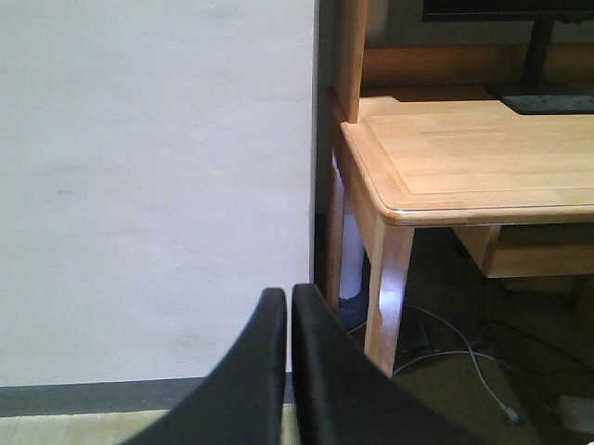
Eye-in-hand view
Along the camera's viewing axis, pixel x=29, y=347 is 101 centimeters out.
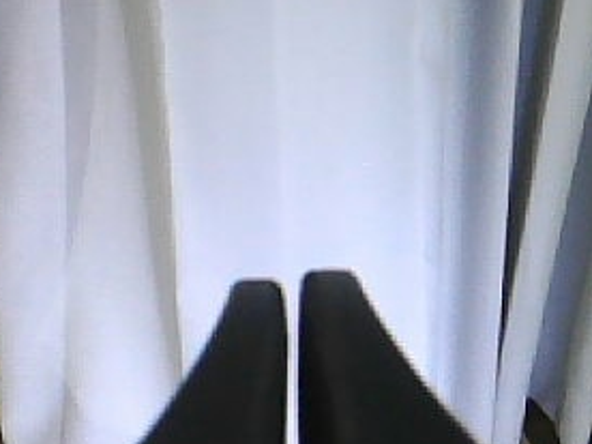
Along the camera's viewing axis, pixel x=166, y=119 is 82 centimeters out.
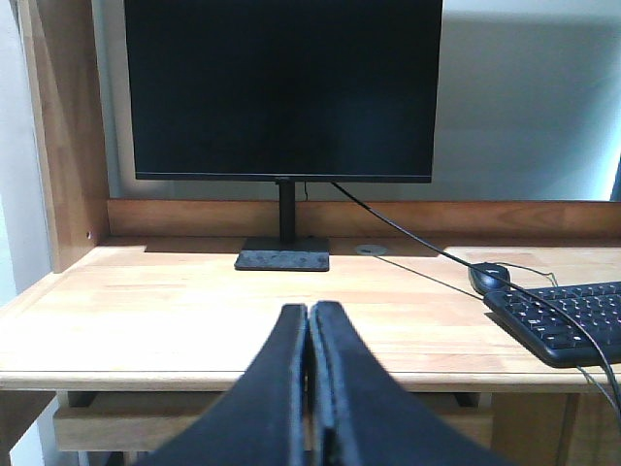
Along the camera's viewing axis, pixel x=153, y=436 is 58 centimeters out.
